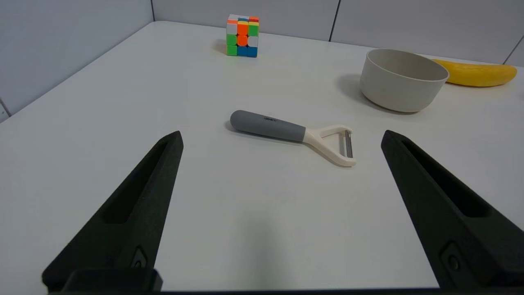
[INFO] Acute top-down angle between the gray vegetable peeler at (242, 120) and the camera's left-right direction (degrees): 10
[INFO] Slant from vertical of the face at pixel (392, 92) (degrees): 9
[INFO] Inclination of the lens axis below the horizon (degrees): 40
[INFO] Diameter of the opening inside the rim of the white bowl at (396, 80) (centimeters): 10.4
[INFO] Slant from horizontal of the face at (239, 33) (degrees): 88
